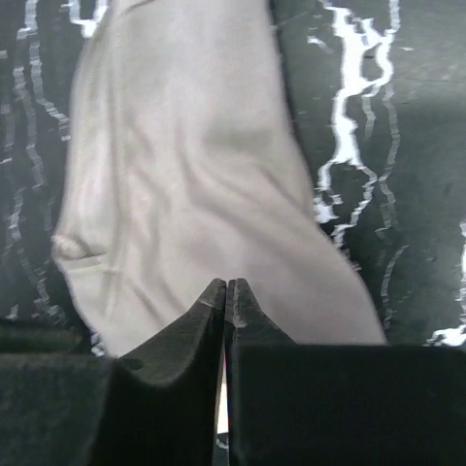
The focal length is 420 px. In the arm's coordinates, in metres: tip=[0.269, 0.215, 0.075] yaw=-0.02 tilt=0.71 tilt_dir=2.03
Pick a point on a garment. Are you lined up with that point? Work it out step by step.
Garment: pixel (187, 208)
Spot straight below the gripper: (269, 249)
Gap right in the image ≈ -0.042 m
Gap up in the image ≈ 0.017 m
Image right, in the arm's axes = (cos(yaw), sin(yaw)) = (cos(-0.02), sin(-0.02)) = (1.000, -0.020)
Image up, in the arm's axes = (-sin(yaw), cos(yaw)) = (0.020, 1.000)
Move = gap right × image right + gap up × image up = -0.042 × (1.000, -0.020) + 0.017 × (0.020, 1.000) = (-0.042, 0.018) m
Goal = tip + move = (0.269, 0.215) + (-0.042, 0.018) = (0.227, 0.233) m
Length of the move = √((-0.042)² + 0.018²) = 0.046 m
Lined up (within 0.02 m)? 0.046 ≥ 0.02, so no
